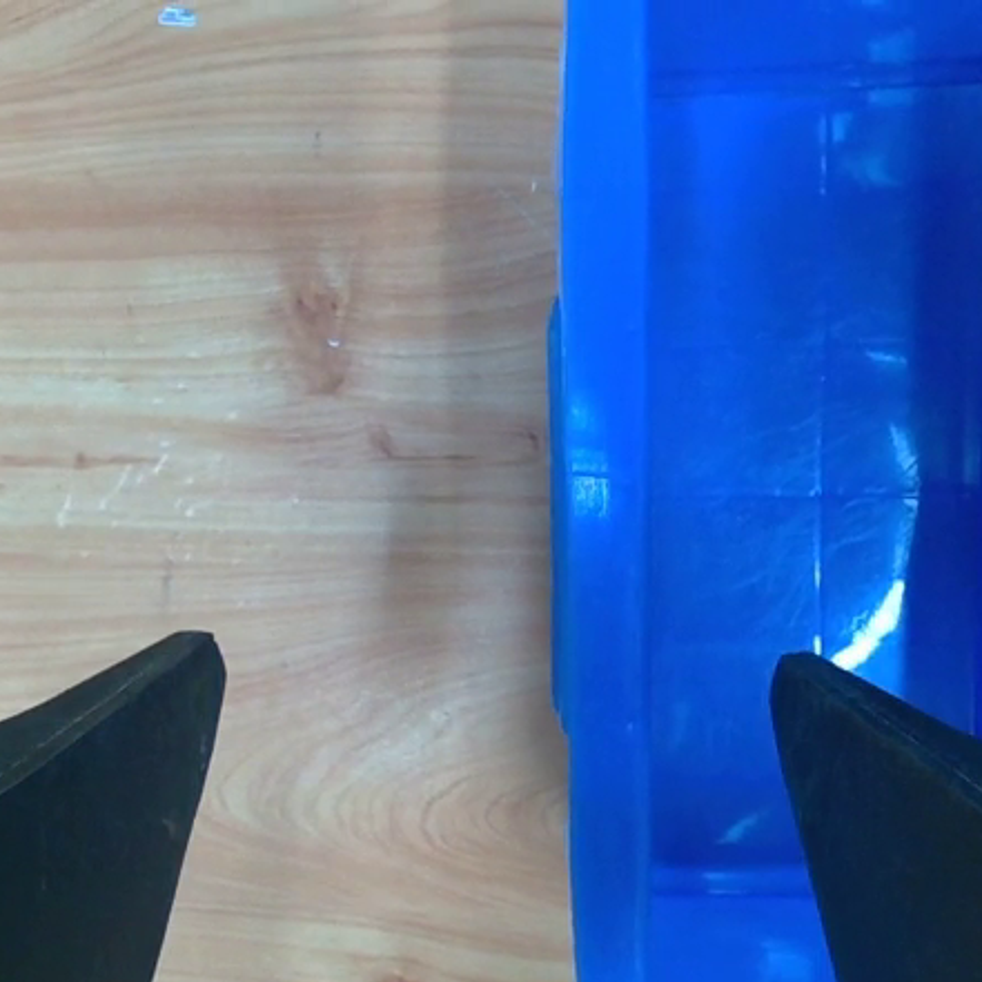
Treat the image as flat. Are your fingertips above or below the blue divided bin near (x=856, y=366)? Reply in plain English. In the image, the fingertips are below the blue divided bin near (x=856, y=366).
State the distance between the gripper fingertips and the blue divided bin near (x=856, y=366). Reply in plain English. approx 12.2 cm
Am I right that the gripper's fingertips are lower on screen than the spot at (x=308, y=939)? no
